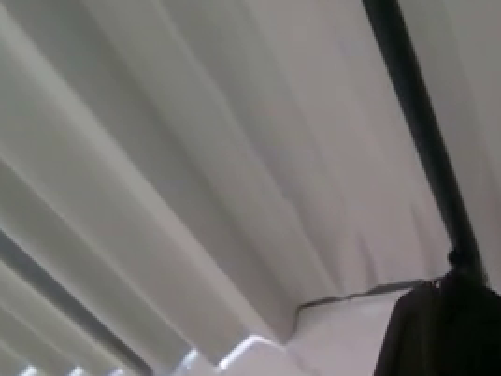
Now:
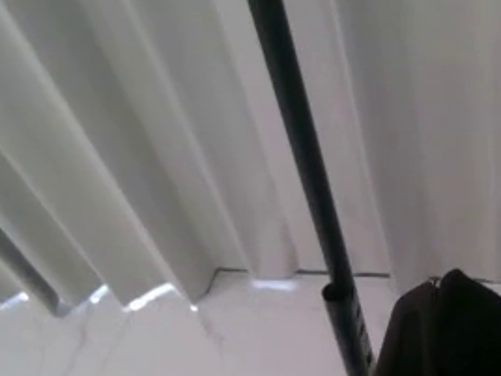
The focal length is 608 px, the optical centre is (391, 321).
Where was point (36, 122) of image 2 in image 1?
[108, 196]
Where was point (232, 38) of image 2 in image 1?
[277, 68]
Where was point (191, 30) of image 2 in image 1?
[237, 71]
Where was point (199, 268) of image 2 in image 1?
[281, 308]
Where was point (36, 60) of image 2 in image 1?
[100, 133]
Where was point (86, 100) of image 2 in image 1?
[151, 162]
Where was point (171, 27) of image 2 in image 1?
[217, 72]
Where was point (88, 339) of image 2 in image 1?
out of view
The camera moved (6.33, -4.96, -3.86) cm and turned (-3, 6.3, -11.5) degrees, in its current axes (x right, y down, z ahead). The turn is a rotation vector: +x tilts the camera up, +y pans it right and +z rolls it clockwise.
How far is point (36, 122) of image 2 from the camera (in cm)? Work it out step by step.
In image 1: (108, 196)
Lens distortion: too large to triangulate
Estimated depth ≈ 119.6 cm
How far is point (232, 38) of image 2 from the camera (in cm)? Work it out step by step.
In image 1: (277, 68)
Lens distortion: small
Corrected for the turn = (277, 68) rotated by (3, -6.3, 11.5) degrees = (262, -2)
Disparity in y = -2 - 38 = -40 px
Pixels from centre = -2 - 321 = -323 px
Depth = (focal length × move down - pixels from centre × move ahead) / disparity = (608 × (-4.96) - (-323) × (-3.86)) / (-40) = (-3015.68 - 1246.78) / (-40) = -4262.46 / (-40) = 106.6 cm
